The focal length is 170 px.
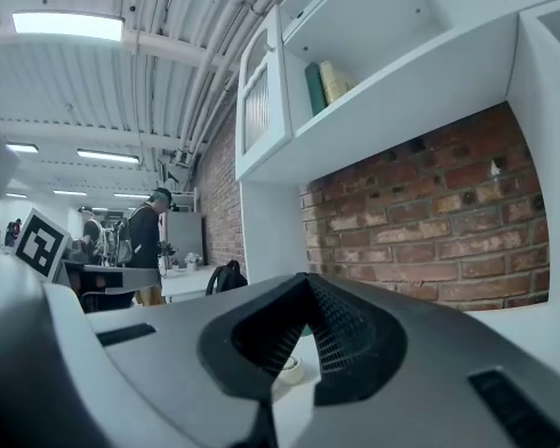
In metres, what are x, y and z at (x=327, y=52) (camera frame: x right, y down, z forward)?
(0.124, -0.503, 0.345)

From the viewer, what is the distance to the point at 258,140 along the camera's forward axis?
41.6 cm

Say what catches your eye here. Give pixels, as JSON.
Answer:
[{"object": "fan", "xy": [287, 369]}]

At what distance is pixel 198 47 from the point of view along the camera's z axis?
3.846ft

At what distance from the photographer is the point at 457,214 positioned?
30.0 cm

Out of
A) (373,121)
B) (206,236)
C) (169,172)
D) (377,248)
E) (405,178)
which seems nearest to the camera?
(373,121)

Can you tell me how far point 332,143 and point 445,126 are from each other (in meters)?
0.326

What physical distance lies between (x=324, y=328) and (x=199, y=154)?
143.72 inches

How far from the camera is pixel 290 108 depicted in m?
0.323

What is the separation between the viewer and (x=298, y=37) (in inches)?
12.02

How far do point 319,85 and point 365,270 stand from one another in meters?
0.583

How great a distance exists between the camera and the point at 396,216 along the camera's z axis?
1.452 ft

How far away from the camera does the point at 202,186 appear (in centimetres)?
285.2

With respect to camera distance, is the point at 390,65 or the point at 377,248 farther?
the point at 377,248

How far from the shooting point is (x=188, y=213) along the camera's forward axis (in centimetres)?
257.2

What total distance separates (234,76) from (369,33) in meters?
1.523

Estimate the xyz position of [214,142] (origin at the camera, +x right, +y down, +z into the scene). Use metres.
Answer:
(-0.996, -1.154, 2.322)

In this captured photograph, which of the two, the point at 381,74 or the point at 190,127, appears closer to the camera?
the point at 381,74
